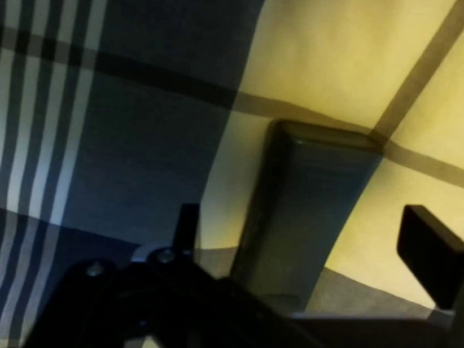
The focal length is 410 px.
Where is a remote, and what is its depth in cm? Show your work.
Pixel: (299, 217)
Opposite edges: (250, 202), (342, 227)
Size in pixels = sqrt((342 - 250)^2 + (227 - 202)^2) = 95 px
True size ≈ 4.8 cm
Distance = focal length * true size / size in pixels = 410 * 4.8 / 95 = 20.7 cm
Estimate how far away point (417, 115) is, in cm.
19.0
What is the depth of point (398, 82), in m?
0.183
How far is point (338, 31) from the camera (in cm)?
17.2
